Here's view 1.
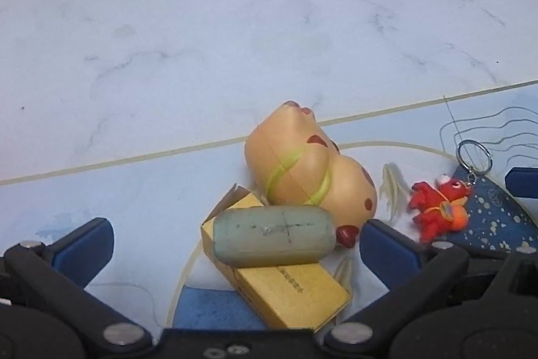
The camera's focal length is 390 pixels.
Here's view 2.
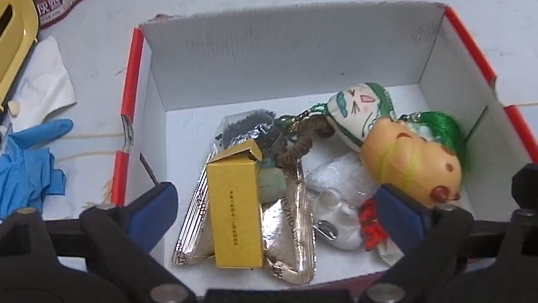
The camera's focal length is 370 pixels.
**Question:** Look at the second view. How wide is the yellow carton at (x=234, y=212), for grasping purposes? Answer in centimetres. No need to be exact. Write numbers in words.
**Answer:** Three centimetres

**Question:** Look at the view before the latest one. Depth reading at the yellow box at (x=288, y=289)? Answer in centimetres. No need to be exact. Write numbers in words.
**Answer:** Fifteen centimetres

